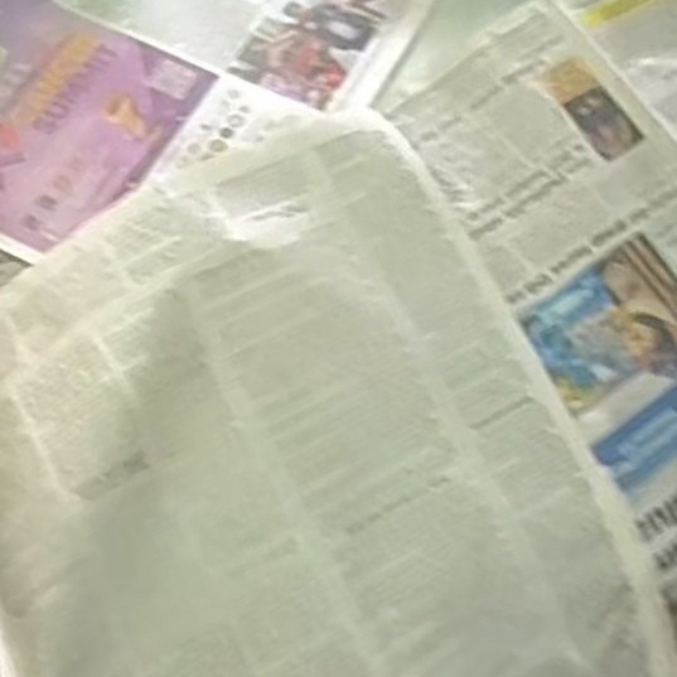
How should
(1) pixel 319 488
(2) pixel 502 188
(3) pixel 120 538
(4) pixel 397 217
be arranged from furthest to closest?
(2) pixel 502 188 > (4) pixel 397 217 > (1) pixel 319 488 > (3) pixel 120 538

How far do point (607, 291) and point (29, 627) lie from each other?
1.152 ft

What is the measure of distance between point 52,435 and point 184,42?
0.969ft

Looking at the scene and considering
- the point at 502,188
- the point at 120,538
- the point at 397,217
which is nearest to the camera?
the point at 120,538

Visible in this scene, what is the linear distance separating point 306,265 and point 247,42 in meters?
0.192

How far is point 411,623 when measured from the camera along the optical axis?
47.2 centimetres

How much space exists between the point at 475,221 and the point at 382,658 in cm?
25.0

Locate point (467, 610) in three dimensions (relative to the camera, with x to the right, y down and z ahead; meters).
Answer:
(0.063, 0.134, 0.485)

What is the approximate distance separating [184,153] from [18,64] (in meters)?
0.124

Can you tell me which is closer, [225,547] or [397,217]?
[225,547]

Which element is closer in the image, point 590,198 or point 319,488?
point 319,488

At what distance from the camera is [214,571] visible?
439 mm

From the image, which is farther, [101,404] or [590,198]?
[590,198]

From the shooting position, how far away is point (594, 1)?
0.630 meters

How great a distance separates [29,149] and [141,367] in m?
0.187

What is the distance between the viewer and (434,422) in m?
0.503

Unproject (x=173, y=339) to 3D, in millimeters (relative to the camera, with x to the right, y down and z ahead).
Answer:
(-80, 1, 456)

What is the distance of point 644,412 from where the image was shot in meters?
0.533

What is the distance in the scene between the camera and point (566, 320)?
547mm

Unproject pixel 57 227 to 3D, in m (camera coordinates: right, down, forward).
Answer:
(-0.160, -0.063, 0.533)

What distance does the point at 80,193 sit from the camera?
1.783 feet

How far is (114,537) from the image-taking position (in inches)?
16.54

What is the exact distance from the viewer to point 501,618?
492 mm
